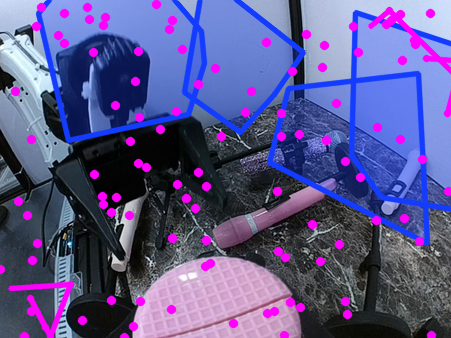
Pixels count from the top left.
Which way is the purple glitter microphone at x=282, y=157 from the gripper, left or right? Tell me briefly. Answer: For the purple glitter microphone at x=282, y=157, it's right.
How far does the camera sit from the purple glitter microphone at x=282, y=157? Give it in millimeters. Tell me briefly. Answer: 471 millimeters from the camera.
